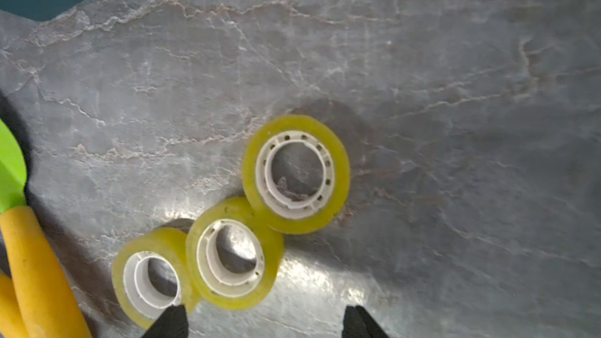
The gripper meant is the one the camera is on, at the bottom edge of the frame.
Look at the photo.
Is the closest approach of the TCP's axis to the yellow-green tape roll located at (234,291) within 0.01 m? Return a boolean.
False
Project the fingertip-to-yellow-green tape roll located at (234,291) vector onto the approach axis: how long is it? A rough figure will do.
Roughly 0.03 m ahead of the tips.
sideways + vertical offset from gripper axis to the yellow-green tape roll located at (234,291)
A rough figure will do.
It's 0.01 m to the left and 0.02 m down in the gripper's frame.
